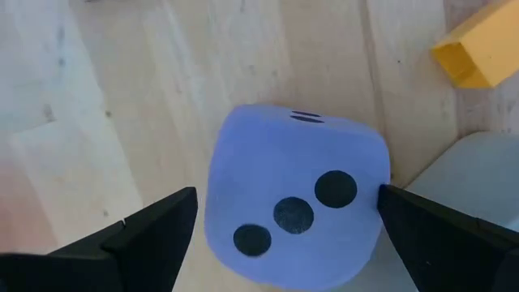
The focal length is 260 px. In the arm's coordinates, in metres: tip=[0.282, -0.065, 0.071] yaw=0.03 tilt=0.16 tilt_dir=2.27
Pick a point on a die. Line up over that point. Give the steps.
Die: pixel (296, 206)
Going straight down, the gripper lands at: (285, 194)
Offset right in the picture ≈ 0.004 m
Offset up in the picture ≈ -0.004 m
Picture right, in the arm's axes = (cos(yaw), sin(yaw)) = (cos(0.03), sin(0.03)) = (1.000, 0.030)
Picture up, in the arm's axes = (-sin(yaw), cos(yaw)) = (-0.030, 1.000)
Move = offset right × picture right + offset up × picture up = 0.004 × (1.000, 0.030) + (-0.004) × (-0.030, 1.000) = (0.004, -0.004) m
New position = tip + move = (0.282, -0.065) + (0.004, -0.004) = (0.286, -0.069) m
Distance to move = √(0.004² + (-0.004)²) = 0.006 m
Lined up to begin with (within 0.02 m)? 0.006 < 0.02, so yes
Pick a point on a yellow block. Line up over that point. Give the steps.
Yellow block: pixel (478, 52)
Going straight down, the gripper lands at: (285, 194)
Offset right in the picture ≈ 0.095 m
Offset up in the picture ≈ 0.061 m
Picture right, in the arm's axes = (cos(yaw), sin(yaw)) = (cos(0.03), sin(0.03)) = (1.000, 0.030)
Picture up, in the arm's axes = (-sin(yaw), cos(yaw)) = (-0.030, 1.000)
Move = offset right × picture right + offset up × picture up = 0.095 × (1.000, 0.030) + 0.061 × (-0.030, 1.000) = (0.093, 0.064) m
New position = tip + move = (0.282, -0.065) + (0.093, 0.064) = (0.375, -0.001) m
Distance to move = √(0.093² + 0.064²) = 0.113 m
Lined up to begin with (within 0.02 m)? 0.113 ≥ 0.02, so no
